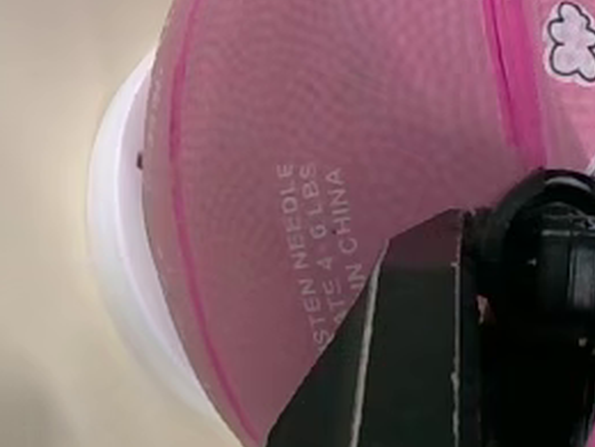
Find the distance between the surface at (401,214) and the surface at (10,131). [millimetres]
144
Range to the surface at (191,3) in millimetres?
140
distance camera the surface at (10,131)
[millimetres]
227
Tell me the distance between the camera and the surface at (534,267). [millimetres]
85
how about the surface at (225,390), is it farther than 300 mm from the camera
no
